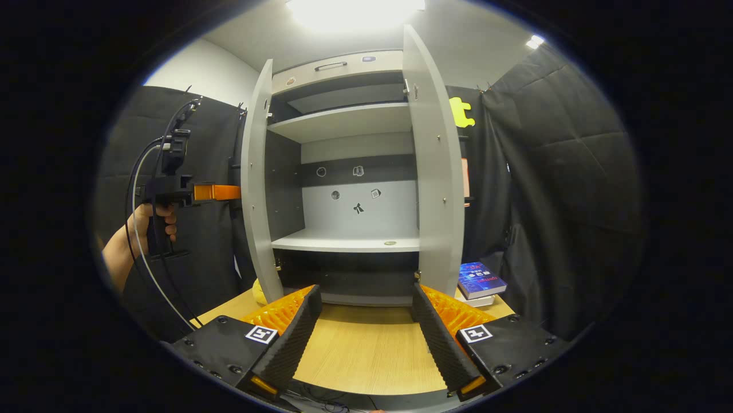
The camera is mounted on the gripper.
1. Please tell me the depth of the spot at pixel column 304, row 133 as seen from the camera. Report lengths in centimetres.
Estimated at 54.5 centimetres.
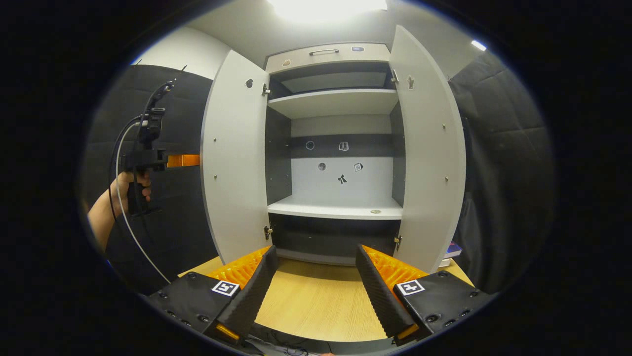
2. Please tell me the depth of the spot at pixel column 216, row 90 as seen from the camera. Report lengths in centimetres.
Estimated at 24.3 centimetres.
